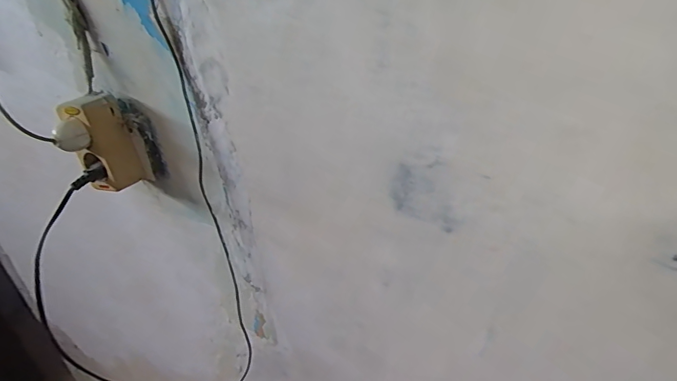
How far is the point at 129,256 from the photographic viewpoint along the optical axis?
731mm

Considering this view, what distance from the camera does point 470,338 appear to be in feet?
1.404

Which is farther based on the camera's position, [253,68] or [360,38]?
[253,68]

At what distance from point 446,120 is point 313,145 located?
0.428 ft

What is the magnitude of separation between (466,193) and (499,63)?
108 millimetres

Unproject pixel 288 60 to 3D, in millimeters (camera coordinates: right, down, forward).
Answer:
(-44, -115, 362)

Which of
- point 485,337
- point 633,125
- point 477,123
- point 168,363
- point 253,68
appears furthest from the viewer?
point 168,363

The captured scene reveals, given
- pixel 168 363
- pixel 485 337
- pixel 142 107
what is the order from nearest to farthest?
pixel 485 337, pixel 142 107, pixel 168 363

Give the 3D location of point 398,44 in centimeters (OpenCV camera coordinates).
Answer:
(4.6, -11.2, 31.5)

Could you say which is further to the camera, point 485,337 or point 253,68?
point 485,337

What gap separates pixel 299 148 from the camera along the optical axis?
1.343 feet

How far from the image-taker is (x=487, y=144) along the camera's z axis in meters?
0.327

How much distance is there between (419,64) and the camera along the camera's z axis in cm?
31.7

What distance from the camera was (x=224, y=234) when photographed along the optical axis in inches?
20.63

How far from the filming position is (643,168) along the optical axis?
285 mm

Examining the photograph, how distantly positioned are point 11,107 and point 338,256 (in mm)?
549

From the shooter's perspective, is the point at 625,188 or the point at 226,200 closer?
the point at 625,188

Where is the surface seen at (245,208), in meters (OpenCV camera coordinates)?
(-0.110, 0.022, 0.486)

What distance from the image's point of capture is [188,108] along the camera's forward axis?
0.435m

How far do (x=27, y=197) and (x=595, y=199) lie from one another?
3.478ft

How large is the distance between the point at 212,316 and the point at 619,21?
61.5 cm

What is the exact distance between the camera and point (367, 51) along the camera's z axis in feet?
1.061

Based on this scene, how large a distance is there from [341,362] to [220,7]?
446mm
